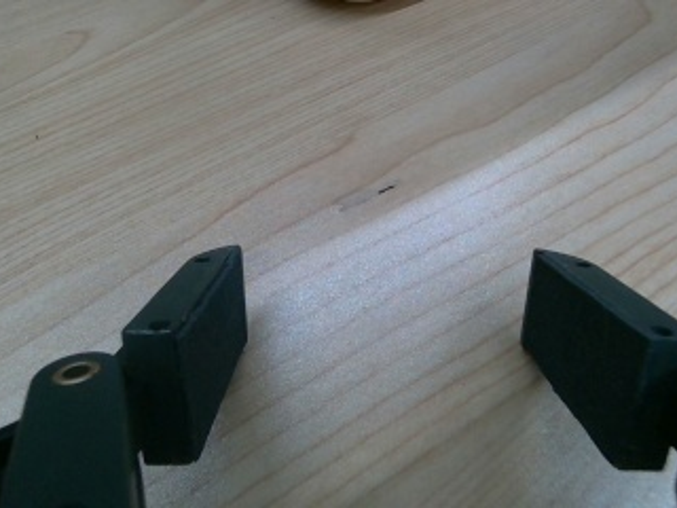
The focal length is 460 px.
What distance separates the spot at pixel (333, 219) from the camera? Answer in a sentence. The spot at pixel (333, 219) appears at a camera distance of 0.122 meters.
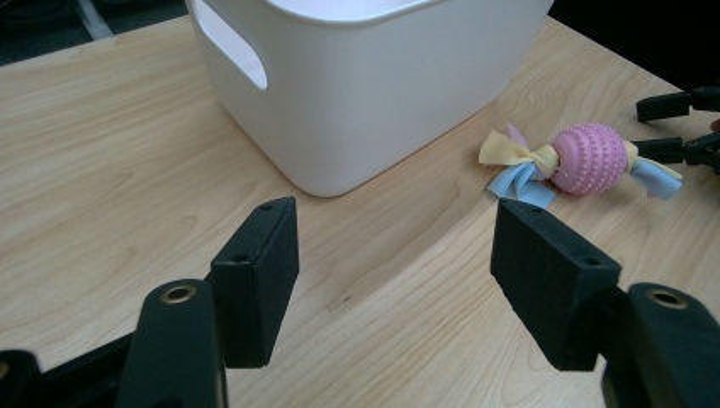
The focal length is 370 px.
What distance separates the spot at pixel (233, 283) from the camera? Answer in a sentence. The spot at pixel (233, 283) appears at a camera distance of 0.070 meters.
